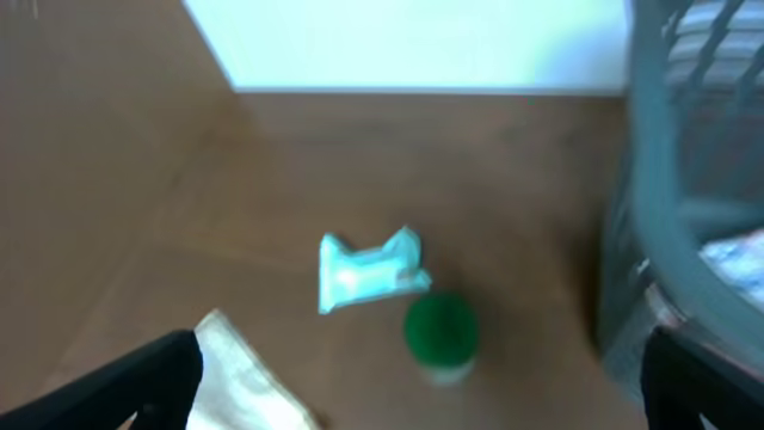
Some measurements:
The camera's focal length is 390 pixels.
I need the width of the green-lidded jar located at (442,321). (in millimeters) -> 66
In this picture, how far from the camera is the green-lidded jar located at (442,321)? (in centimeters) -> 34.9
